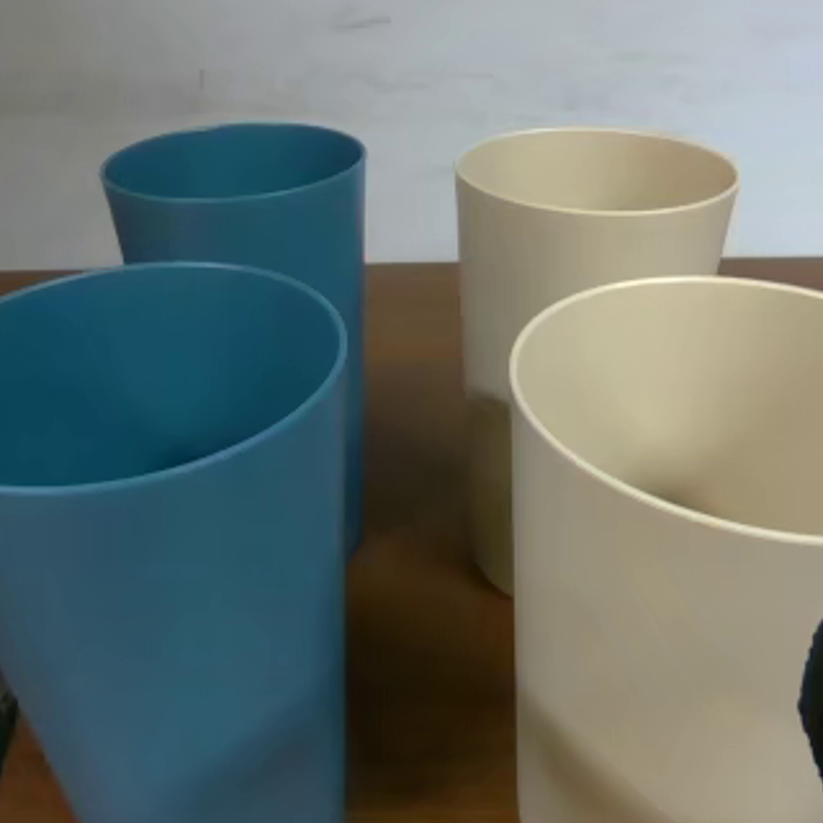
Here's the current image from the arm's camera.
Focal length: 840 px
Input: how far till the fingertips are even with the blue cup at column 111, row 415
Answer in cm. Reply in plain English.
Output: 11.1cm along the approach axis.
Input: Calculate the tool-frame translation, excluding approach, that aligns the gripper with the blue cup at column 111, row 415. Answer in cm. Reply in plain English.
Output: Move the gripper 7.5cm to the left and 3.0cm down.
